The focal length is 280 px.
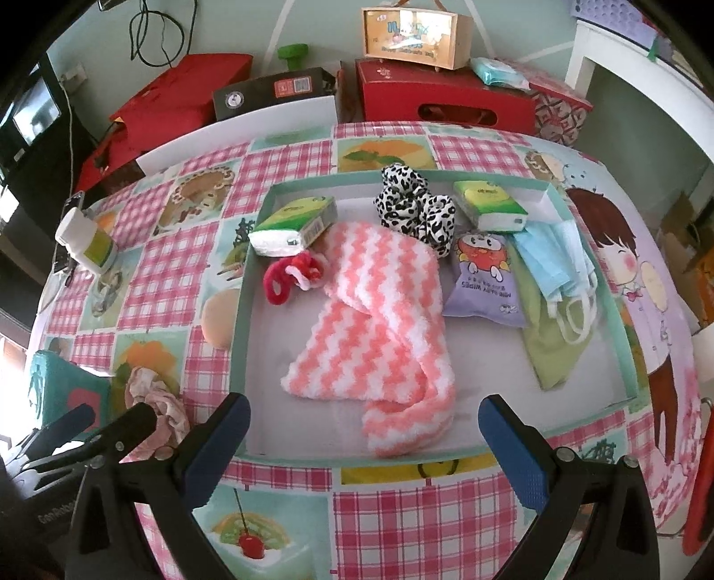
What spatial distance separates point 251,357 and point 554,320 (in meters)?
0.230

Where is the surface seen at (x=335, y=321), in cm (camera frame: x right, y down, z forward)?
(-1.8, 0.5, 18.8)

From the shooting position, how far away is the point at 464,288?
175mm

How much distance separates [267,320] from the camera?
199 millimetres

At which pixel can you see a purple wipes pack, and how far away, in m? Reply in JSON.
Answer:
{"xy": [483, 277], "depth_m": 0.180}

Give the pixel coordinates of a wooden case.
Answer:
(417, 35)

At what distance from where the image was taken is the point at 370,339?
18.0 cm

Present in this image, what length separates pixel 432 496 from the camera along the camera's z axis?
0.469 ft

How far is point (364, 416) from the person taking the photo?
6.06 inches

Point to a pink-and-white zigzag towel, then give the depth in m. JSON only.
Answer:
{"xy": [379, 338], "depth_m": 0.181}

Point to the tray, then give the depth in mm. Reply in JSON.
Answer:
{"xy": [238, 312], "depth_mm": 174}

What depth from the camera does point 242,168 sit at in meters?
0.294

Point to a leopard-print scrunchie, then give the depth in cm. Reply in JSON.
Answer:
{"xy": [412, 207], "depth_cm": 20.3}

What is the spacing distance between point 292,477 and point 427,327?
0.424ft

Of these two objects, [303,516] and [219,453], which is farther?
[303,516]

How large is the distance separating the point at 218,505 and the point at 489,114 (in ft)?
2.093

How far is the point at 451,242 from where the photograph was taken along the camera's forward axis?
19.6cm

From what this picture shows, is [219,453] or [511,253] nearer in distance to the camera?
[219,453]

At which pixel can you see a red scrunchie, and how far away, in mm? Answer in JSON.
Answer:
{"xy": [285, 278], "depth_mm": 188}

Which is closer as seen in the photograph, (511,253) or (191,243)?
(511,253)

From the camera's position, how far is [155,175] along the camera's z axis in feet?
1.071

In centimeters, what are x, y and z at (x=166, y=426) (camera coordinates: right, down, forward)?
(-14.0, 8.0, 14.7)

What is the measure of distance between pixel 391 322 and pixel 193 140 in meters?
0.473
